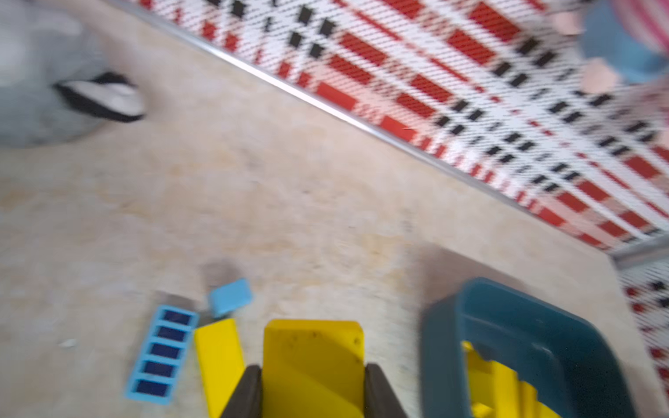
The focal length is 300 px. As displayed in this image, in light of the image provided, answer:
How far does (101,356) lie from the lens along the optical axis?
0.625 feet

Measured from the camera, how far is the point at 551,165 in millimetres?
538

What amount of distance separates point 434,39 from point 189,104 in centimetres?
30.8

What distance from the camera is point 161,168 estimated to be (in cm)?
26.8

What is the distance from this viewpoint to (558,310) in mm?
353

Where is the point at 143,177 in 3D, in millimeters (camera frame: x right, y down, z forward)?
(-175, -27, 256)

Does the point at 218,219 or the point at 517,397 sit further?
the point at 517,397

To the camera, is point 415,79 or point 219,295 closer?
point 219,295

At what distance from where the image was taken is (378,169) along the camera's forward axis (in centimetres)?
41.9

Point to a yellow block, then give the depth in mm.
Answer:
[313, 386], 80 mm

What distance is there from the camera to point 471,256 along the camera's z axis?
0.432 m

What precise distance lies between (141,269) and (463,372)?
273 mm

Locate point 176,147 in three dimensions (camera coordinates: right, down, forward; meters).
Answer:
(-0.159, -0.057, 0.284)

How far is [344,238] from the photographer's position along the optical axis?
0.338 m

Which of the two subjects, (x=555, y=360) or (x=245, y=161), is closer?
(x=245, y=161)

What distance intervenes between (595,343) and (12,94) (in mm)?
587

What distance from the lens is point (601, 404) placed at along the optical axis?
0.362 meters

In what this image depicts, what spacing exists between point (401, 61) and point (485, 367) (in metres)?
0.360
